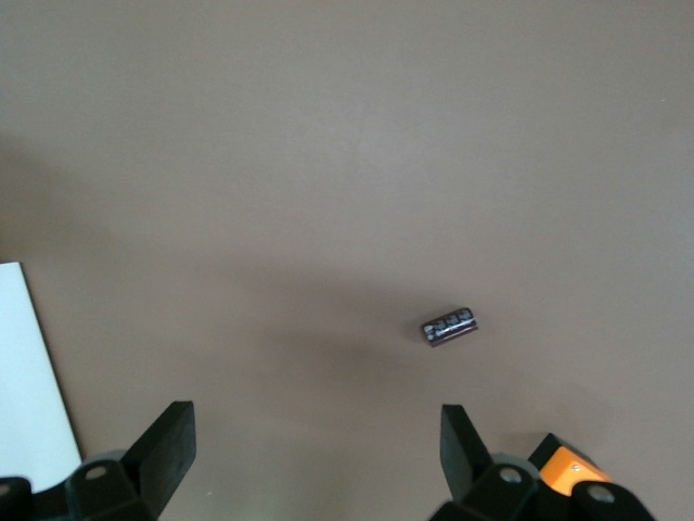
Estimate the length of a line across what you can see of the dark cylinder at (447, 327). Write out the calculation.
Actual size ~ 6.2 cm
Edges: (424, 337), (472, 317)
Size in the image = sqrt((472 - 424)**2 + (337 - 317)**2) = 52 px
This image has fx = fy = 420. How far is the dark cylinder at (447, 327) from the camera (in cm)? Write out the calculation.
Distance = focal length * actual size / size in the image = 420 * 6.2 / 52 = 50.1 cm
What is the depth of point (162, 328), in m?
0.544
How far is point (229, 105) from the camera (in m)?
0.502
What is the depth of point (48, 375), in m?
0.542
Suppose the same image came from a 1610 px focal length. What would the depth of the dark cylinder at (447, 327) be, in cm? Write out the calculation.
Distance = focal length * actual size / size in the image = 1610 * 6.2 / 52 = 192.0 cm
